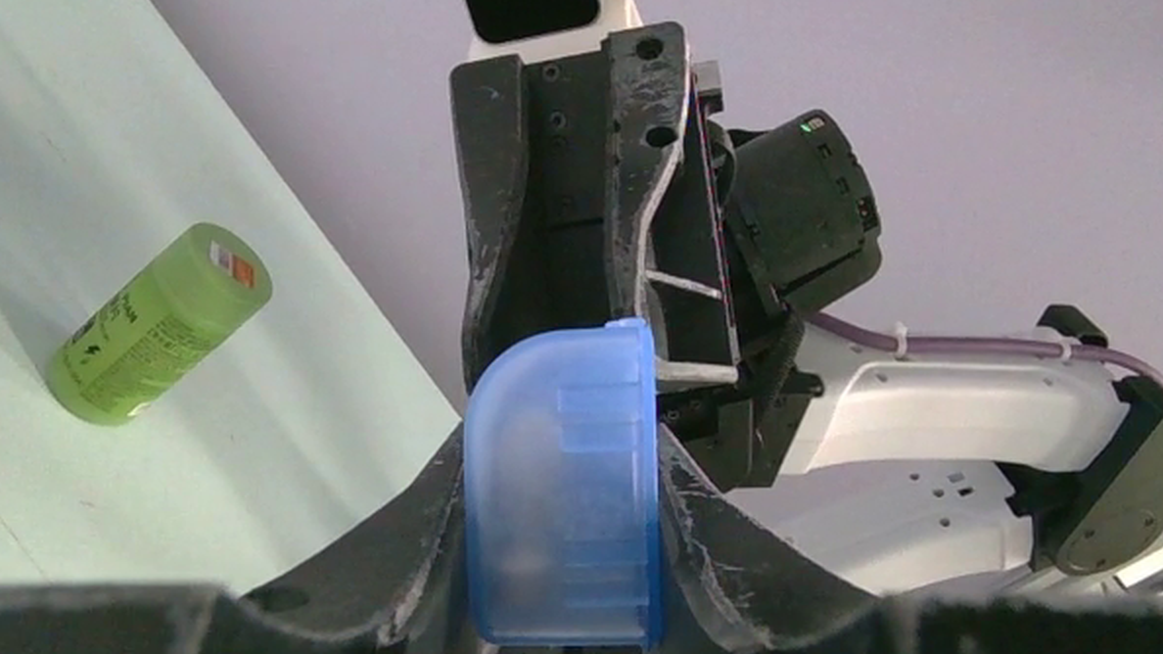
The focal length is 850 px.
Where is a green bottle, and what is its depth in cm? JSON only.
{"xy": [202, 288], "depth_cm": 38.4}
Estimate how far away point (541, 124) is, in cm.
24.6
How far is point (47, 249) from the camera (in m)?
0.459
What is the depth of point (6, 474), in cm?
35.8
